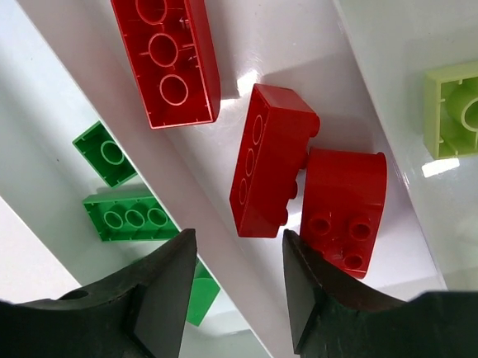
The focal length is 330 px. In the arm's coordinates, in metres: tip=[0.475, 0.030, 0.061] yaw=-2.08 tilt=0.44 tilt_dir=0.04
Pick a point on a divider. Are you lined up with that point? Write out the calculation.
Divider: pixel (228, 248)
Spot straight below the gripper: (240, 231)
Offset right in the image ≈ -0.014 m
Offset up in the image ≈ -0.030 m
Image right, in the arm's axes = (cos(yaw), sin(yaw)) = (cos(-2.08), sin(-2.08)) = (-0.487, -0.873)
Image up, in the arm's axes = (-sin(yaw), cos(yaw)) = (0.873, -0.487)
Move = offset right * image right + offset up * image up = -0.014 * (-0.487, -0.873) + (-0.030) * (0.873, -0.487) = (-0.019, 0.027) m
Goal = tip + move = (0.475, 0.030) + (-0.019, 0.027) = (0.456, 0.057) m
Length of the move = sqrt((-0.019)^2 + 0.027^2) = 0.033 m
Lined up (within 0.02 m)? 0.033 >= 0.02, so no
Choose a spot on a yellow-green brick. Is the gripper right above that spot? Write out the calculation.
Yellow-green brick: pixel (466, 111)
Spot straight below the gripper: (240, 231)
Offset right in the image ≈ 0.086 m
Offset up in the image ≈ 0.057 m
Image right, in the arm's axes = (cos(yaw), sin(yaw)) = (cos(-2.08), sin(-2.08)) = (-0.487, -0.873)
Image up, in the arm's axes = (-sin(yaw), cos(yaw)) = (0.873, -0.487)
Move = offset right * image right + offset up * image up = 0.086 * (-0.487, -0.873) + 0.057 * (0.873, -0.487) = (0.008, -0.103) m
Goal = tip + move = (0.475, 0.030) + (0.008, -0.103) = (0.483, -0.073) m
Length of the move = sqrt(0.008^2 + (-0.103)^2) = 0.103 m
Lined up (within 0.02 m)? 0.103 >= 0.02, so no
